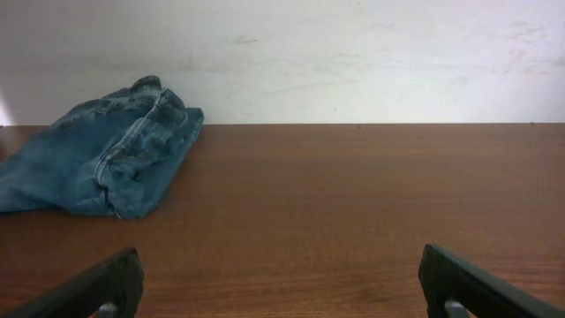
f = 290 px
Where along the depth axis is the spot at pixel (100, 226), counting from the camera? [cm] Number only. 34.7
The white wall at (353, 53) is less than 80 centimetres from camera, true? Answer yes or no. yes
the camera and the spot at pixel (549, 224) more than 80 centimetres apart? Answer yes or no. no
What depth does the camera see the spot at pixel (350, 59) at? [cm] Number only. 57.2
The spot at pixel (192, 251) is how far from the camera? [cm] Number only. 31.7
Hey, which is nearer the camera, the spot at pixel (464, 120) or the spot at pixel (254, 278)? spot at pixel (254, 278)
